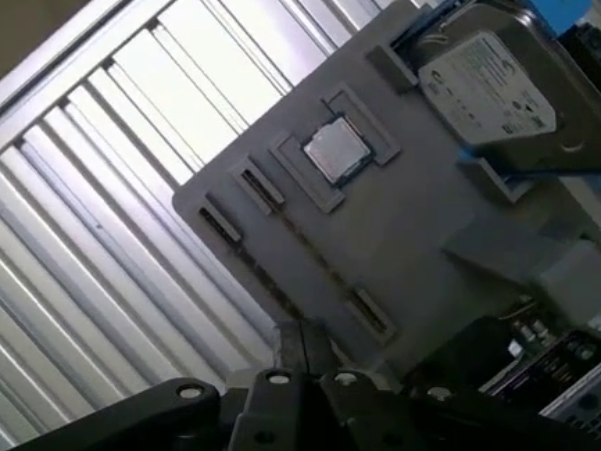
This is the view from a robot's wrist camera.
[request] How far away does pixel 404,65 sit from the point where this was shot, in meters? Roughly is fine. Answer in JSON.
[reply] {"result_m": 0.32}
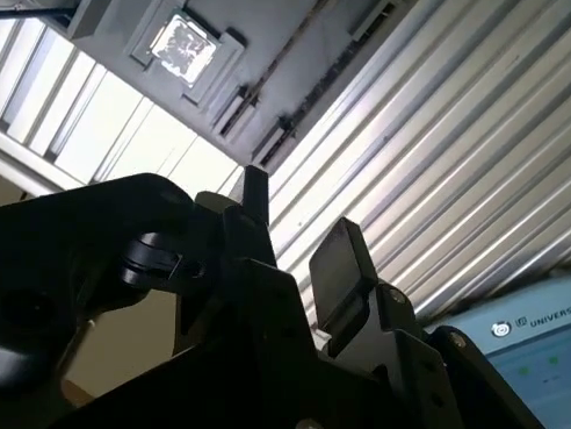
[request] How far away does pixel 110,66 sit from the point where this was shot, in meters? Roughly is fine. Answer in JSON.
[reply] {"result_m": 0.32}
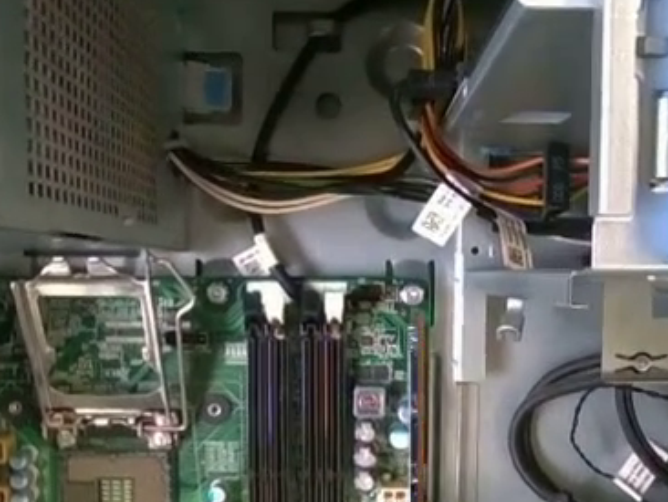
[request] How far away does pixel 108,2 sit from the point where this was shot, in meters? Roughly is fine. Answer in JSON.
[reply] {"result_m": 0.20}
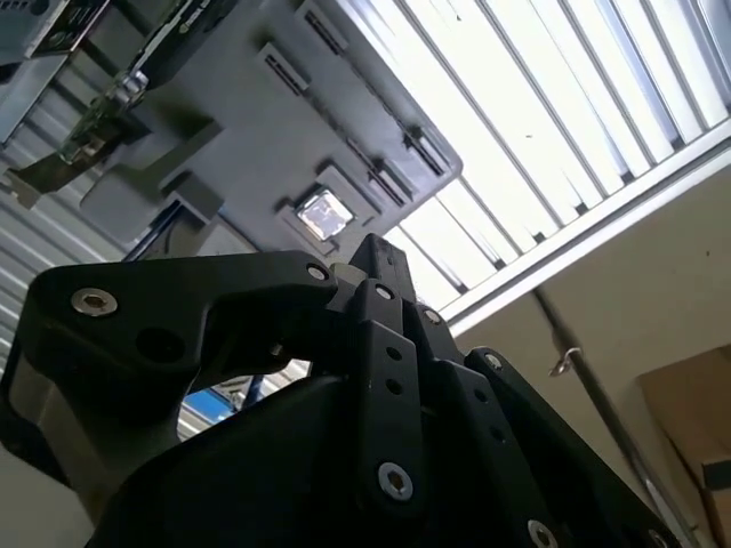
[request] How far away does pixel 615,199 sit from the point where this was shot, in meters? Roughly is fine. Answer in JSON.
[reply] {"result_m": 0.36}
